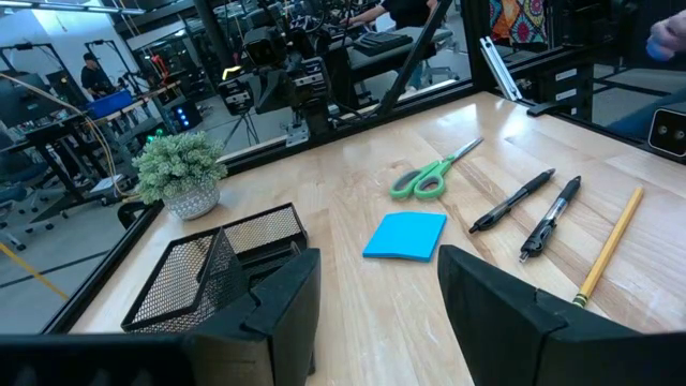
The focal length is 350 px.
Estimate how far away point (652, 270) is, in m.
0.258
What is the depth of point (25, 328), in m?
2.197
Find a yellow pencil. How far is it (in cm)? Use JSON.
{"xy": [582, 296], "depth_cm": 25.3}
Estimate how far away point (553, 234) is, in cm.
32.2
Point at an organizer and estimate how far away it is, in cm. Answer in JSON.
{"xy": [215, 263], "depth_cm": 28.1}
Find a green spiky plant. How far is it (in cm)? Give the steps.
Location: (177, 165)
Edge pixels: (138, 174), (219, 154)
Span in the image = √((219 - 138)² + (174 - 154)²) = 83 px
Physical span ≈ 13.1 cm
Depth = focal length × physical span / span in the image = 350 × 13.1 / 83 = 55.2 cm
